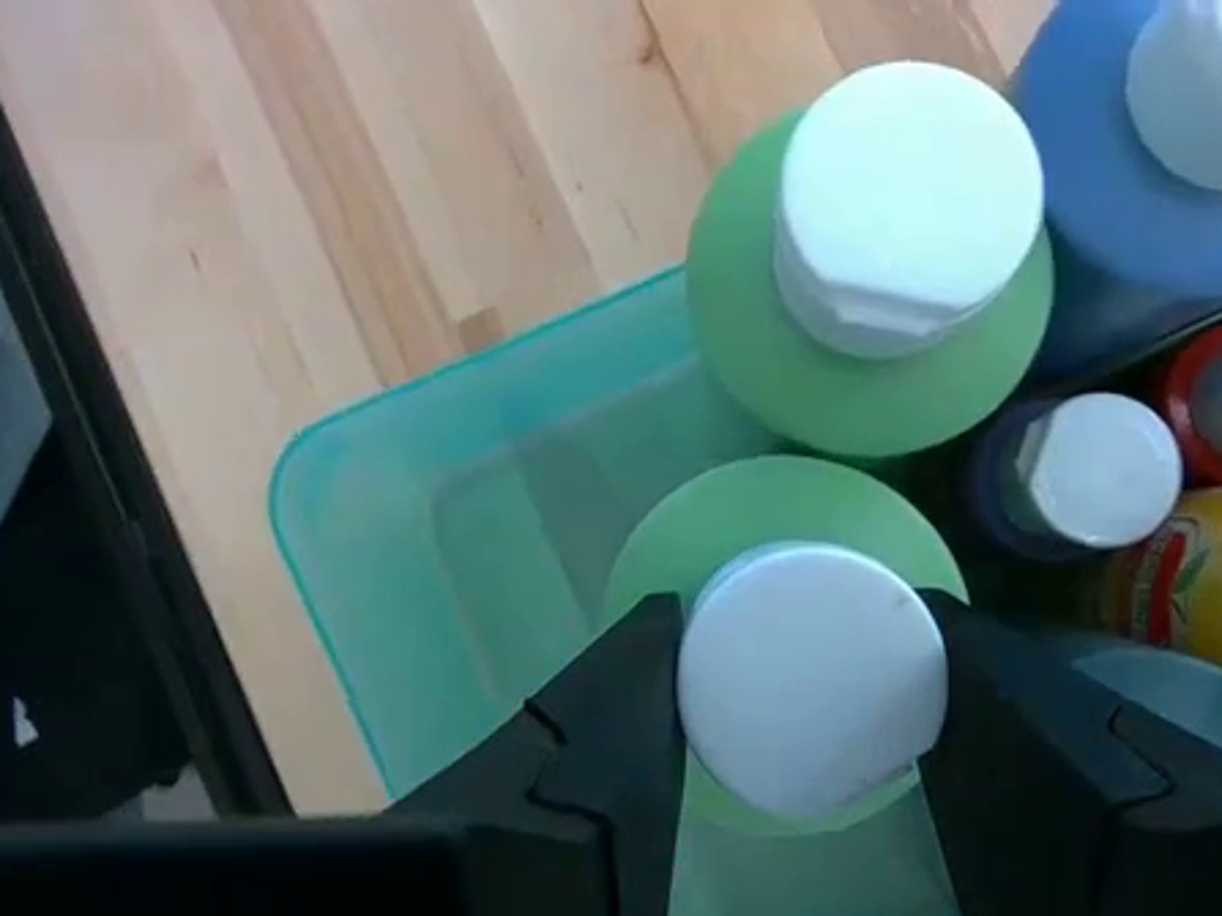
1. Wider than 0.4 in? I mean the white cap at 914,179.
yep
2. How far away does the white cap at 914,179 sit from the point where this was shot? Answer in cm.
8.8
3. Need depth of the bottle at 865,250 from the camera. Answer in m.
0.088
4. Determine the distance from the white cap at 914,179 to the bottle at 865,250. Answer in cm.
0.9
